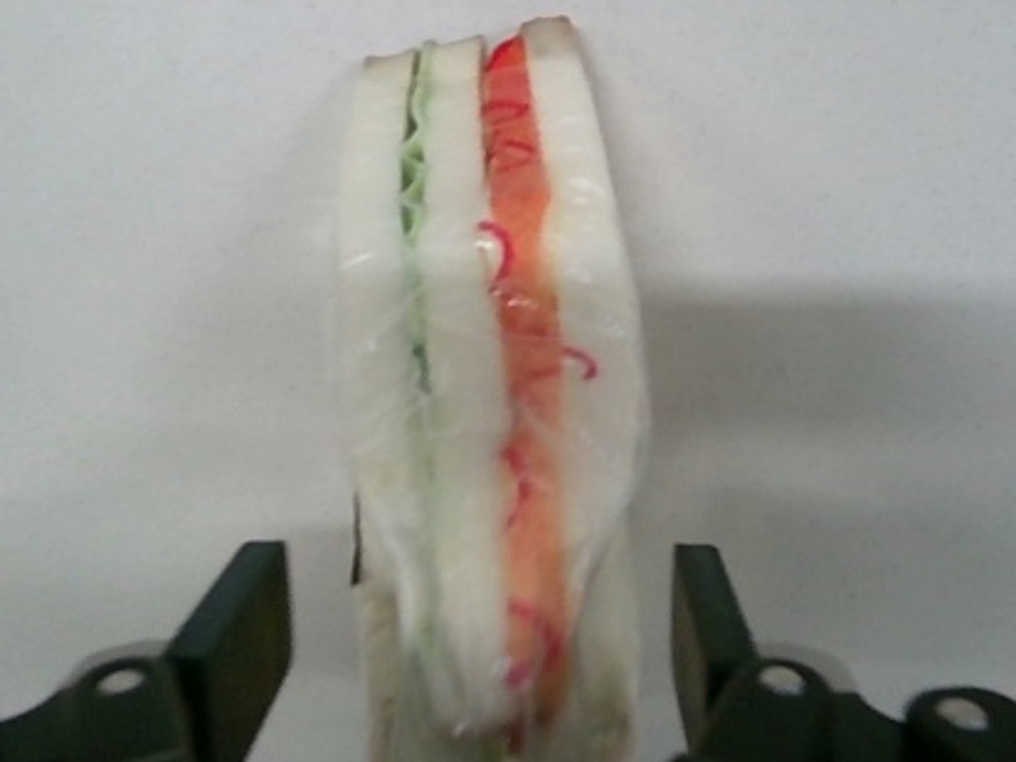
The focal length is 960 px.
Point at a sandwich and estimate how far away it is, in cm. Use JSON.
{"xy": [487, 408], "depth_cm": 15.1}
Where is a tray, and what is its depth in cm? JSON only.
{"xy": [945, 166], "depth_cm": 21.3}
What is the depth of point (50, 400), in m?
0.22
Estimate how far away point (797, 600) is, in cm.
22.5
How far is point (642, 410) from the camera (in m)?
0.16
